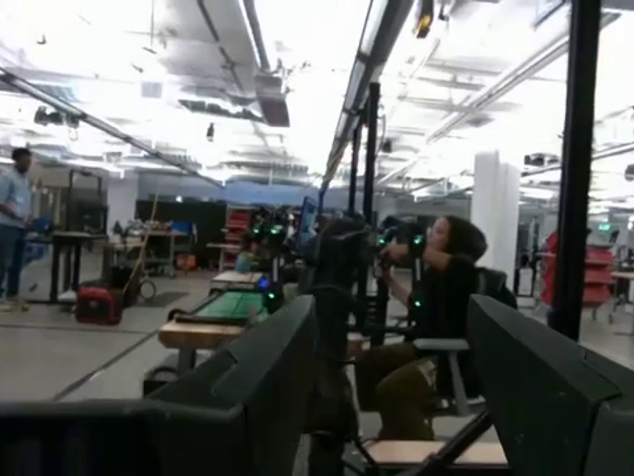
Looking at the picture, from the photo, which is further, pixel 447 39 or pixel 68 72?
pixel 68 72

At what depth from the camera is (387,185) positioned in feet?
18.560

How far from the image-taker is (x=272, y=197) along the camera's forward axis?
5.882 m

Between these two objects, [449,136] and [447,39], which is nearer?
[447,39]

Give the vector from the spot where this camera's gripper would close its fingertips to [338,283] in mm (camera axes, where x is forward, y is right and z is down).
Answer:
(526, 13, 47)

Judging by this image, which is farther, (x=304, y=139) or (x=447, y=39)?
(x=304, y=139)

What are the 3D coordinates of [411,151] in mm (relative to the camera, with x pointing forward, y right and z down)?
(5506, 1240, -1131)

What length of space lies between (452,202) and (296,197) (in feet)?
6.888

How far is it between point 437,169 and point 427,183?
218 mm

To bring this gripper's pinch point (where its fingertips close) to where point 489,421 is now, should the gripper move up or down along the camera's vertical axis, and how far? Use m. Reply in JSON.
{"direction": "down", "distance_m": 0.263}

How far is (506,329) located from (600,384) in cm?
2.3

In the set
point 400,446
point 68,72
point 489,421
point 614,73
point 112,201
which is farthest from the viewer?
point 112,201

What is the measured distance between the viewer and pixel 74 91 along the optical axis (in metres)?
5.323

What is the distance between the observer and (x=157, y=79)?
16.754ft

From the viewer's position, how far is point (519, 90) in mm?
4141

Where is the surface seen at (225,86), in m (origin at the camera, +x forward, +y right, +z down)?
(5.139, -1.062, -1.774)

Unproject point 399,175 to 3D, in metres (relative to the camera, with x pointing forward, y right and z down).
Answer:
(5.577, 1.097, -0.828)

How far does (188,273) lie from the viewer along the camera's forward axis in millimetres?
6076

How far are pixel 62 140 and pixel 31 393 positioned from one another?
3.865 m

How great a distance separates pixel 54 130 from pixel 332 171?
3629mm

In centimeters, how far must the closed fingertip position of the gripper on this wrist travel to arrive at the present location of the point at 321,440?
60.6

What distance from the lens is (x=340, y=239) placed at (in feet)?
2.065

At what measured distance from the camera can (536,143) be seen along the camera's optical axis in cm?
477.3

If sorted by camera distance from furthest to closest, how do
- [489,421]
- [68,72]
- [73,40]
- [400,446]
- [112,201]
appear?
1. [112,201]
2. [68,72]
3. [73,40]
4. [400,446]
5. [489,421]

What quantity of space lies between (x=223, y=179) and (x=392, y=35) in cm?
397.3

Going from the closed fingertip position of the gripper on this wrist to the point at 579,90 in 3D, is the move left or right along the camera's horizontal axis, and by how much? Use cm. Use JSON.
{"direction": "right", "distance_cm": 38.9}

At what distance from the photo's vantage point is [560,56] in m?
3.402
